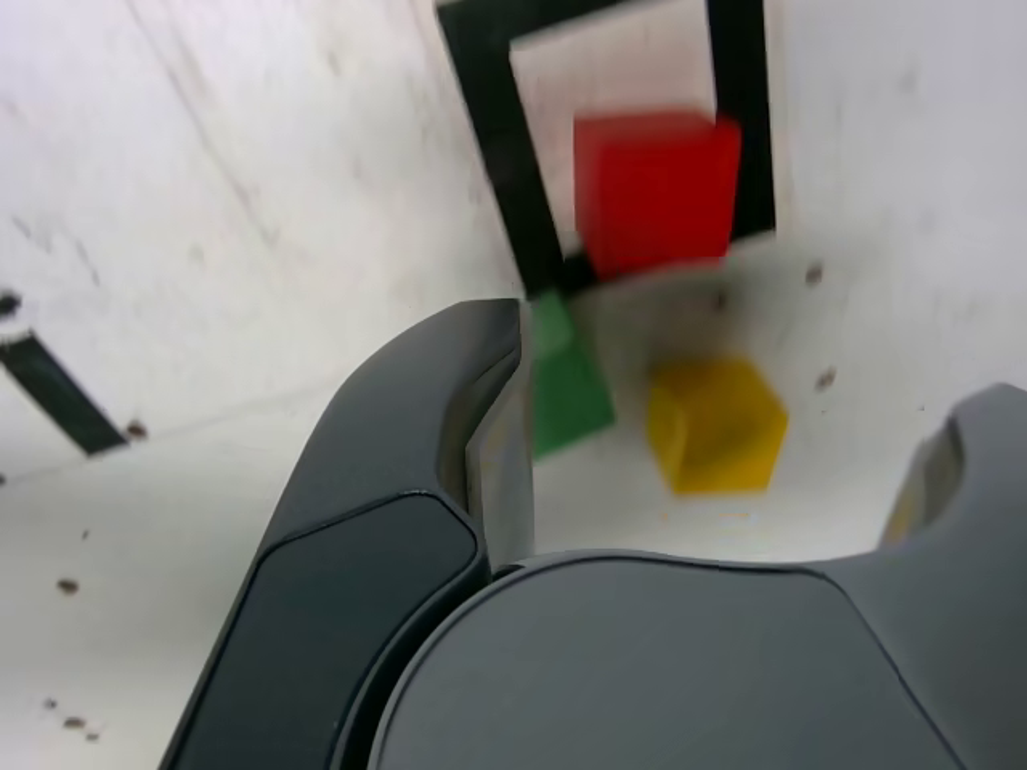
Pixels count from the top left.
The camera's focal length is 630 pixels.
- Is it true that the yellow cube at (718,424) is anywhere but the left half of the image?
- Yes.
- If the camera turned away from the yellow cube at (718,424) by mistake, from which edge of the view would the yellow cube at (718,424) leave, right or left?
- Right.
